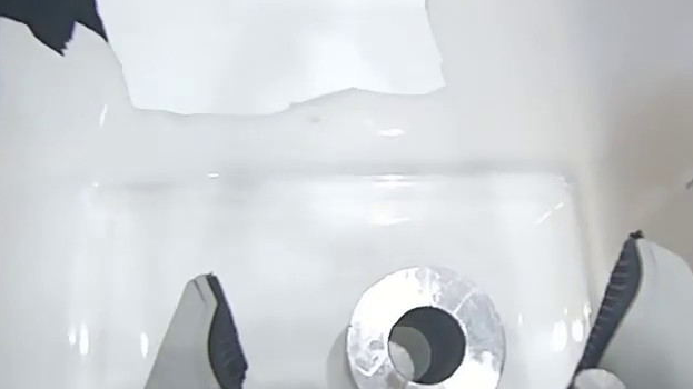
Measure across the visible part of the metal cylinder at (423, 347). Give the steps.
Actual size ≈ 3.8 cm
Edges: (345, 347), (504, 347)
Size in pixels = 504 - 345 = 159 px
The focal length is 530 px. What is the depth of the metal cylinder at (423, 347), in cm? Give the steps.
Depth = focal length × actual size / size in pixels = 530 × 3.8 / 159 = 12.7 cm
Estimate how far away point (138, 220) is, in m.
0.172
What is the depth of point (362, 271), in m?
0.179
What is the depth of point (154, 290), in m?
0.168
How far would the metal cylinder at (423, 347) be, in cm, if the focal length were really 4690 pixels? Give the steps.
Depth = focal length × actual size / size in pixels = 4690 × 3.8 / 159 = 112.1 cm
